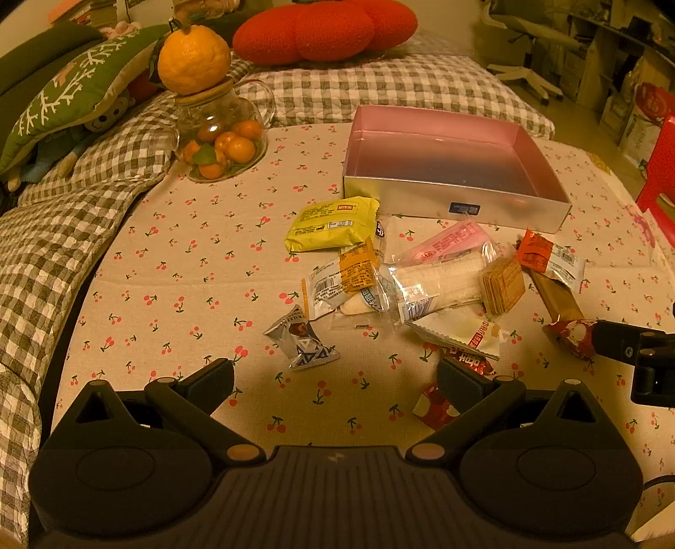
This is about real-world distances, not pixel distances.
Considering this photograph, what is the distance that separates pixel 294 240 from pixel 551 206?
27.1 cm

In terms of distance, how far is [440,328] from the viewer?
19.0cm

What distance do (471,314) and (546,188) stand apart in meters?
0.231

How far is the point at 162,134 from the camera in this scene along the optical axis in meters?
0.394

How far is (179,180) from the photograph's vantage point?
41.2 centimetres

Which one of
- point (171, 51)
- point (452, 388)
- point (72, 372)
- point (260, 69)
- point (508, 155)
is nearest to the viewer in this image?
point (452, 388)

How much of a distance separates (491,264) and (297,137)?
345mm

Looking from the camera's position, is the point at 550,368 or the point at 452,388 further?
the point at 550,368

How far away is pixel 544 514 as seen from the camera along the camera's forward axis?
0.112ft

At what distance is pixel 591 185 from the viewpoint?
0.352m

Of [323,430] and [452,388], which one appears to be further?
[323,430]

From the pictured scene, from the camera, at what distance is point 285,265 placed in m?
0.297

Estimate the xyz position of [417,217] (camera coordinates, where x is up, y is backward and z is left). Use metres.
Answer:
(0.073, -0.318, -0.087)

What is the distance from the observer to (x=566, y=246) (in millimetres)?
283

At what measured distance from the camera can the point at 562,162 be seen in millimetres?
385

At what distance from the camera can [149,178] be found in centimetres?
38.1

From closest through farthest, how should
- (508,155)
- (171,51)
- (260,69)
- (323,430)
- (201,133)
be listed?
(323,430) < (171,51) < (201,133) < (508,155) < (260,69)

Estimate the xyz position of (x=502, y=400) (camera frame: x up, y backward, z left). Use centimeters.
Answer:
(-3.3, -7.8, -4.9)

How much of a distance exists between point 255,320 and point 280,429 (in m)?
0.097

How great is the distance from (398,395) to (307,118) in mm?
439

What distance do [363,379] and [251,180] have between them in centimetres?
29.6

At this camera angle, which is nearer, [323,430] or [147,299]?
[323,430]

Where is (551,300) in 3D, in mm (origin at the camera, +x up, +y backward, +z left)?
(-13, -237, -197)
